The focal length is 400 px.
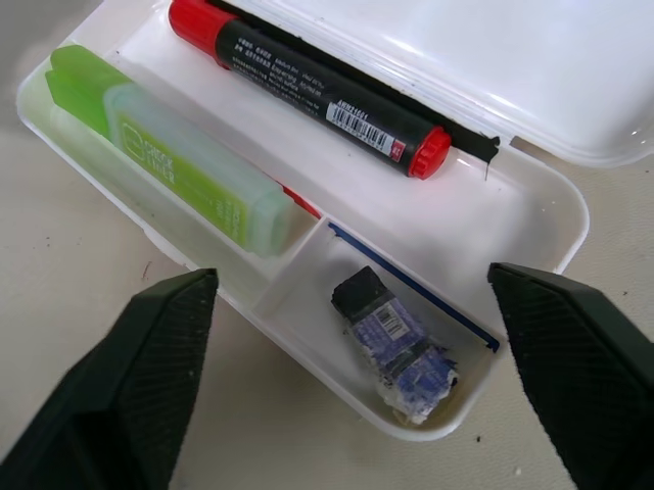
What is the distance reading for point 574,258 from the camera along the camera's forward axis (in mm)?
128

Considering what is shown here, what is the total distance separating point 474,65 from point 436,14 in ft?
0.073

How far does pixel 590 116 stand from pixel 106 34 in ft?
0.621

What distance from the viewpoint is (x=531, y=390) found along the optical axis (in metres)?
0.082

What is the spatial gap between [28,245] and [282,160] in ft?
0.360

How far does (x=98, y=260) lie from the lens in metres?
0.154

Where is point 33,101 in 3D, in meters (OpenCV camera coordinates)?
(-0.118, -0.059, 0.162)

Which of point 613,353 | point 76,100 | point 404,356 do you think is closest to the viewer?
point 613,353

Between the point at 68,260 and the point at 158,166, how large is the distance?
0.058m

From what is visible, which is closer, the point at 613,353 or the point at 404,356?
the point at 613,353

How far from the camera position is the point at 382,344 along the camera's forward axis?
109mm

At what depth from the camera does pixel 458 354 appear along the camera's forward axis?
12.2 centimetres

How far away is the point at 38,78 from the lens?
15.9 centimetres

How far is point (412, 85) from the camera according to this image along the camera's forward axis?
5.21 inches

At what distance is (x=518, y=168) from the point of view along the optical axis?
13.0 cm

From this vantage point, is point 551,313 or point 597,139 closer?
point 551,313

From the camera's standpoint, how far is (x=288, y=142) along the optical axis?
15.0 cm

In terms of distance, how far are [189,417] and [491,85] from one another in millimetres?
130

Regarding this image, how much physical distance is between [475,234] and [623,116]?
0.055 metres

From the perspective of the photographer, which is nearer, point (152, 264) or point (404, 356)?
point (404, 356)

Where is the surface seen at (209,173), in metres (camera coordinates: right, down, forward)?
(-0.035, -0.022, 0.125)

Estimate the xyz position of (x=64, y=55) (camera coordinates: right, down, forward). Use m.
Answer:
(-0.094, -0.070, 0.146)

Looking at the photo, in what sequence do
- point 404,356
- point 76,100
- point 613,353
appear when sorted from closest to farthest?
point 613,353
point 404,356
point 76,100
